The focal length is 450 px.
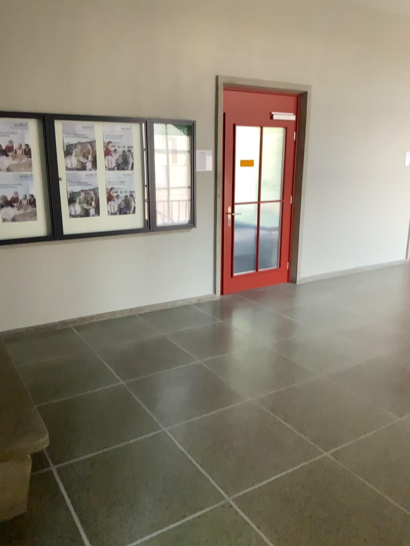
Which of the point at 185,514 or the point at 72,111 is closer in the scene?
the point at 185,514

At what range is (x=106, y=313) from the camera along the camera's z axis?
15.4ft

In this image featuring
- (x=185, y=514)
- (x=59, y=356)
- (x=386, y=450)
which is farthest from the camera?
(x=59, y=356)

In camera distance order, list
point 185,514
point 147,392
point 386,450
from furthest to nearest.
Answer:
1. point 147,392
2. point 386,450
3. point 185,514

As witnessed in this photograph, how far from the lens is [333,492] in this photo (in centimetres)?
225

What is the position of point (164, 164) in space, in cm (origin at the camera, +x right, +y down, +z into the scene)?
(-41, -107, 470)

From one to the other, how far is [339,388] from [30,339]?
8.82 feet

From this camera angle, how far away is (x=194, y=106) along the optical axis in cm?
478

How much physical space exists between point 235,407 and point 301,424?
0.44 meters

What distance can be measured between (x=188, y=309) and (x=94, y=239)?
1259 mm

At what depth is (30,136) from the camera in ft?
13.0

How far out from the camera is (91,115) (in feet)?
13.8

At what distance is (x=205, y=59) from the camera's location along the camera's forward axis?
4676 mm

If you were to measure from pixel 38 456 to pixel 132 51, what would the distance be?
3.58 meters

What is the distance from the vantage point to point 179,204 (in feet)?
16.1

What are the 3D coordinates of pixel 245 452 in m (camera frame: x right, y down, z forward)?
(0.23, 1.04, 2.55)

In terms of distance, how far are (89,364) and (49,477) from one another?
1.31 metres

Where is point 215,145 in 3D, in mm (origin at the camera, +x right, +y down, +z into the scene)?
(128, -1346, 4996)

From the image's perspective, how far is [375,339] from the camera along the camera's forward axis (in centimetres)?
412

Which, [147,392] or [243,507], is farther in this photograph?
[147,392]

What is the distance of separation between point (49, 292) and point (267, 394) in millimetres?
2347

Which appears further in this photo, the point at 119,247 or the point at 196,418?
the point at 119,247

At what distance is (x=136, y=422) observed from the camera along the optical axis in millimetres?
2822
